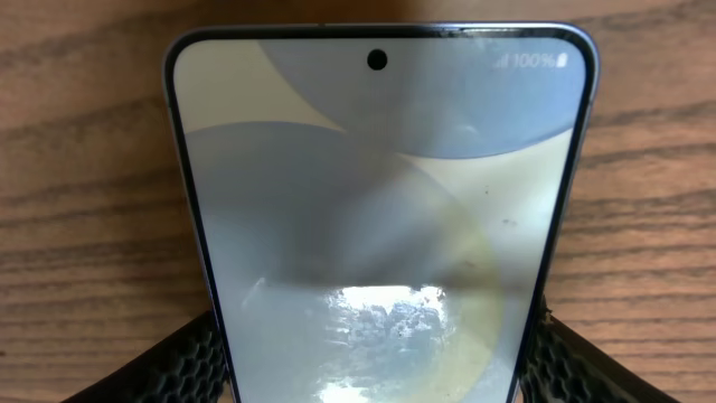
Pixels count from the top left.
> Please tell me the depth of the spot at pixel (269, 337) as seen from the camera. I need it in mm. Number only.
84
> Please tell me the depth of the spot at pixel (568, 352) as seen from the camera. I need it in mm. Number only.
69
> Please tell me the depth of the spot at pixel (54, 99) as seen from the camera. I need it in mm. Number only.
73
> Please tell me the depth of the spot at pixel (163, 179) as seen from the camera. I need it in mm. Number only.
80
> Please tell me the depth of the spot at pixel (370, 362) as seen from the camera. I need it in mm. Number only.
87
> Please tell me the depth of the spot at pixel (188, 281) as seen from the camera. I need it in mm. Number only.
92
